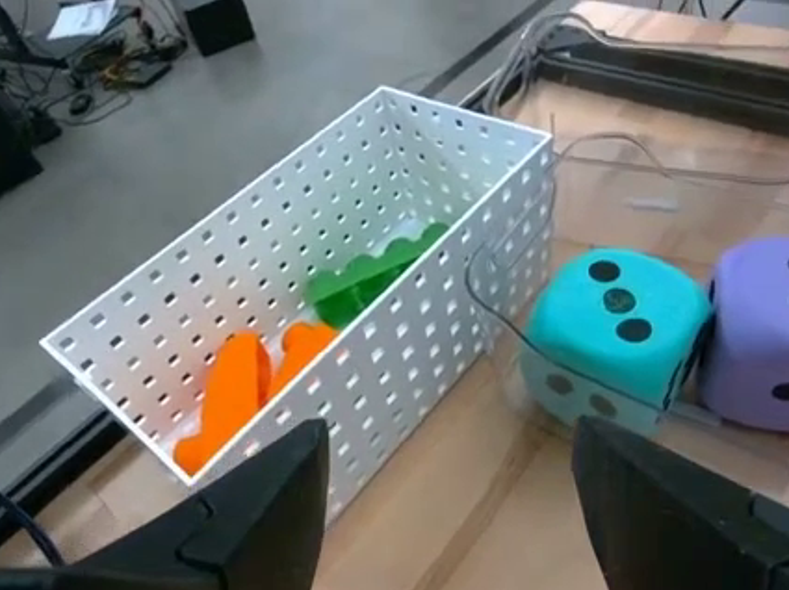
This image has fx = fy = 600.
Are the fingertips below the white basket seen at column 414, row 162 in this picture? Yes.
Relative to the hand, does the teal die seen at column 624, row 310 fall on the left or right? I'd say right.
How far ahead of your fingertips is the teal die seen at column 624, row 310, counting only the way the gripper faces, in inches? Estimated 8.0 inches.
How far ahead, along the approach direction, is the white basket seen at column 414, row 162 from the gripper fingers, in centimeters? Around 38.4 centimeters to go.
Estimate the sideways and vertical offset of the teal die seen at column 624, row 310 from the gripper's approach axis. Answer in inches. The gripper should go 4.2 inches right and 1.5 inches down.
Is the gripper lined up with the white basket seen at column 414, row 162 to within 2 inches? Yes
